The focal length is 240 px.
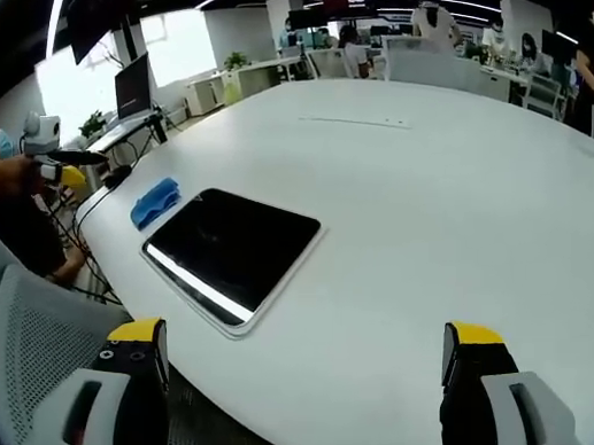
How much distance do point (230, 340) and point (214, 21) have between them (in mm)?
5859

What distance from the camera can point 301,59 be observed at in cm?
293.9

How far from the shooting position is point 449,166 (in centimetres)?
35.2

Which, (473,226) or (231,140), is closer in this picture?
(473,226)

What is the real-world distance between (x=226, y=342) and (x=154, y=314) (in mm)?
100

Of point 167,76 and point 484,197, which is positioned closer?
point 484,197

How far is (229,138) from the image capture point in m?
0.583

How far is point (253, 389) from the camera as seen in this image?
0.159 metres

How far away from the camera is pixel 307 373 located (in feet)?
0.545

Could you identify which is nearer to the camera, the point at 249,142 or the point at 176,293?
the point at 176,293

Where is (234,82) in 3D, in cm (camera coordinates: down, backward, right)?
(-217.7, -320.2, -94.3)

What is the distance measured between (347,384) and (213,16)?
234.23 inches

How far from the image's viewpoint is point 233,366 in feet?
0.574

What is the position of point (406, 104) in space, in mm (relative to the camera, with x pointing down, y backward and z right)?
(-360, -630, 340)

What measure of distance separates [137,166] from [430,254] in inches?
30.12

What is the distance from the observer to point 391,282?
0.218 meters

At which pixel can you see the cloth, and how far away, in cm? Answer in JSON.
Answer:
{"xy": [154, 203], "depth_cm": 37.7}

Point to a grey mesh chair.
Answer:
(38,362)

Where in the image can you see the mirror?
[230,250]

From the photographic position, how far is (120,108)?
0.800 m
